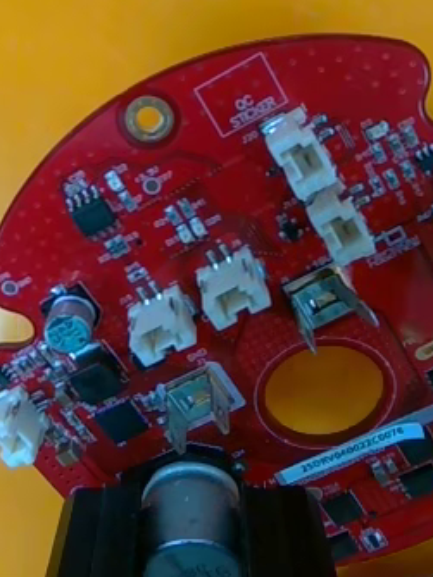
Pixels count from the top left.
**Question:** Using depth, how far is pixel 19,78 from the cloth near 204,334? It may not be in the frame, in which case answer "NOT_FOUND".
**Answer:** NOT_FOUND

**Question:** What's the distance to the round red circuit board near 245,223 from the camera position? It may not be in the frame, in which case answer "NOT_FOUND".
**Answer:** 0.103 meters

